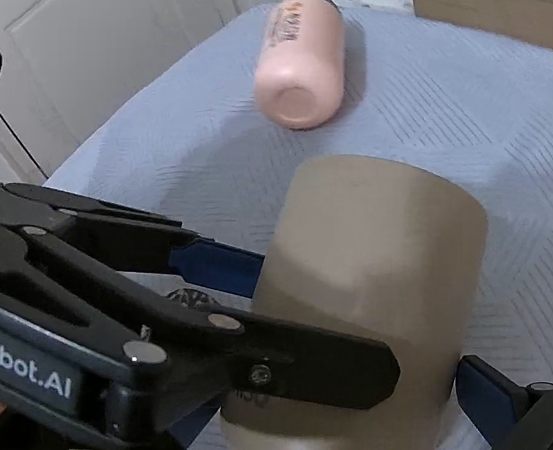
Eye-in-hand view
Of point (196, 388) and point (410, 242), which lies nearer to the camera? point (196, 388)
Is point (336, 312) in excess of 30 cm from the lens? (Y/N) N
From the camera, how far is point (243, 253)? 18.8 cm
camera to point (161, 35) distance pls 135.7 cm
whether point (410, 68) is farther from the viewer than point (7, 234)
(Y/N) Y
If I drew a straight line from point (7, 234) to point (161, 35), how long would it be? 143.1 cm
